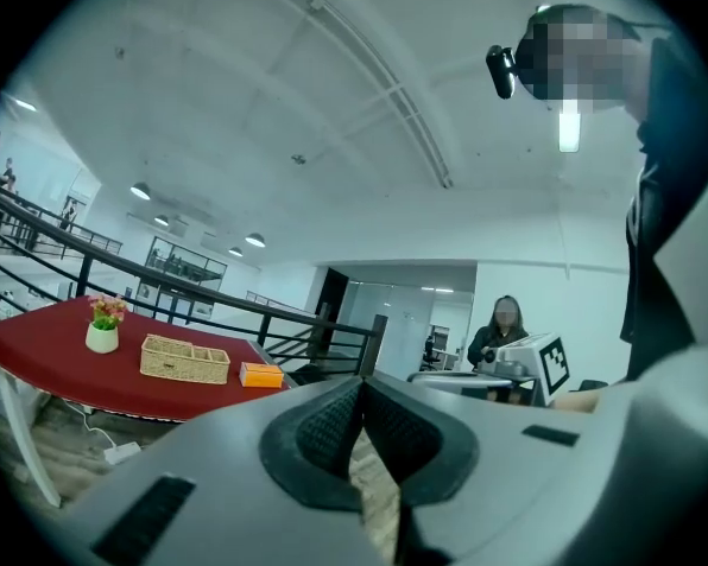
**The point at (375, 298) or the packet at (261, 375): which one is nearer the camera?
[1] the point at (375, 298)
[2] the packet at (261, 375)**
[2] the packet at (261, 375)

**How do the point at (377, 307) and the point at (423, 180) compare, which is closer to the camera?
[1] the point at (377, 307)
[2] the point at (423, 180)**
[2] the point at (423, 180)

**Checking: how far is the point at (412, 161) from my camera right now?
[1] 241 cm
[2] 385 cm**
[1] 241 cm

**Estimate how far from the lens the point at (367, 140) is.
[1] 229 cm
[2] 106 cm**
[1] 229 cm

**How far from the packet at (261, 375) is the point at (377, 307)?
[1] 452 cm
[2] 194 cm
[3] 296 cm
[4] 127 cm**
[1] 452 cm

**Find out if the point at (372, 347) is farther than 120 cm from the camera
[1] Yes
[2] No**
[1] Yes

